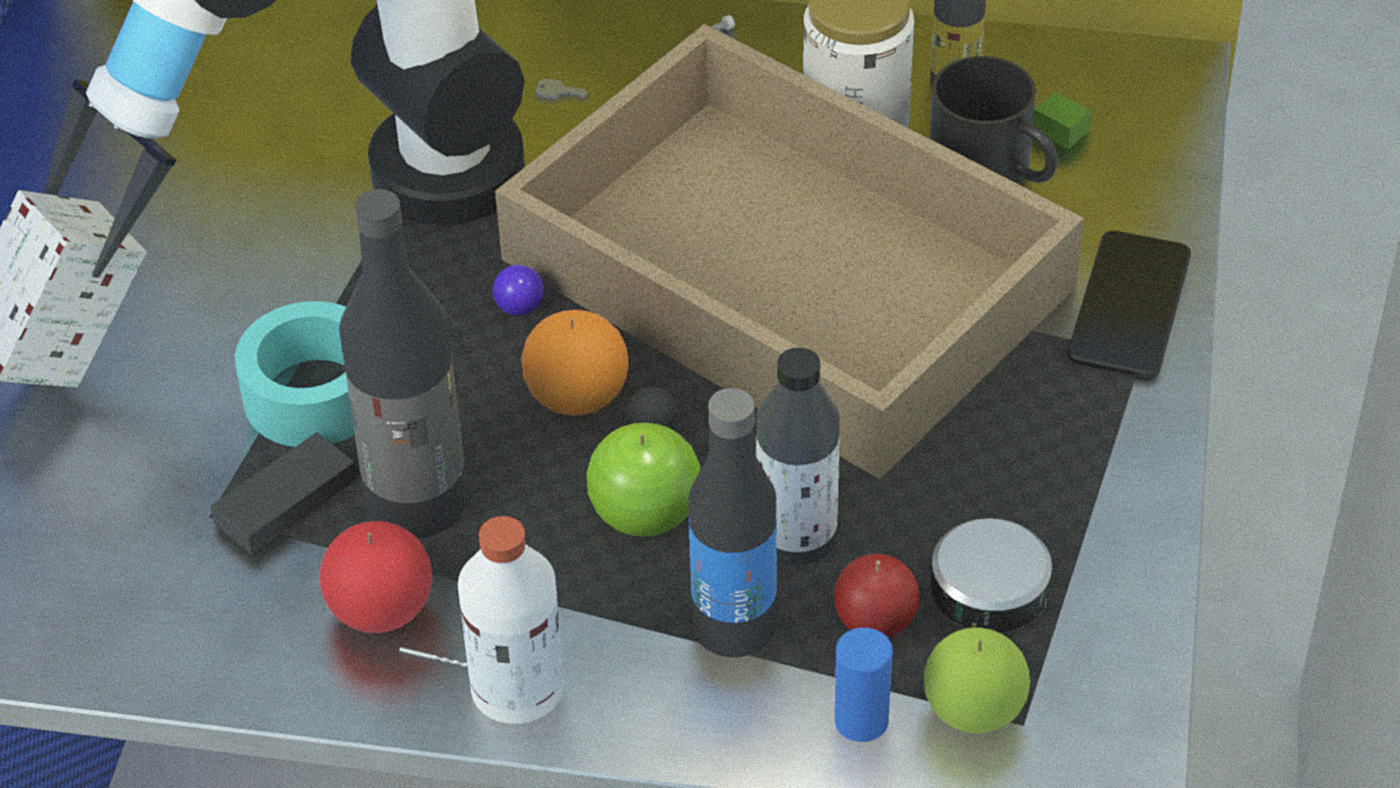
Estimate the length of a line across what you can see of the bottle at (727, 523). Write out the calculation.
Physical size: about 5.9 cm
Edges: (689, 523), (776, 523)
Size in pixels = 776 - 689 = 87 px
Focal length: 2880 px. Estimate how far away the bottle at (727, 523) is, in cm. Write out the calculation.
Depth = focal length * physical size / size in pixels = 2880 * 5.9 / 87 = 195.3 cm
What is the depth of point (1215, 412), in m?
3.413
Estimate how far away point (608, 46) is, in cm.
250.2
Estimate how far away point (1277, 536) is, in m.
3.281
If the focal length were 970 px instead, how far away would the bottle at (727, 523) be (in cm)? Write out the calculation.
Depth = focal length * physical size / size in pixels = 970 * 5.9 / 87 = 65.8 cm
